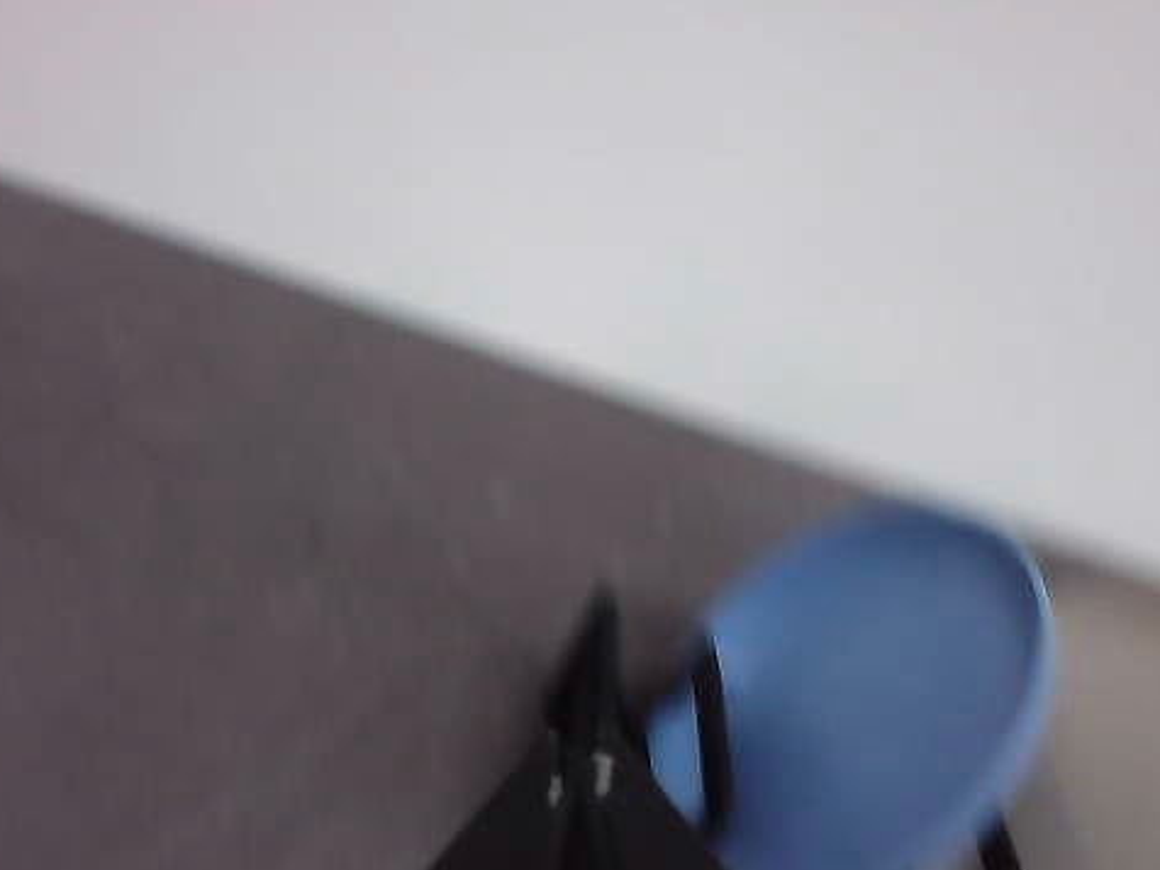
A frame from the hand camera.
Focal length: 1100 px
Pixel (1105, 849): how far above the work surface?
3.5 inches
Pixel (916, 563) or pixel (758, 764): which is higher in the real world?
Pixel (916, 563)
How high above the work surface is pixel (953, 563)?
6.2 inches
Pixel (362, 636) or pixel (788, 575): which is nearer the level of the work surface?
Pixel (362, 636)
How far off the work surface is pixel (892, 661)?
4.7 inches
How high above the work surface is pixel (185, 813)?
0.0 inches
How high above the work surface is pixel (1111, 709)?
4.6 inches
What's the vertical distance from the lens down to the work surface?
14.7 inches
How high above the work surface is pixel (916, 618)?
5.3 inches
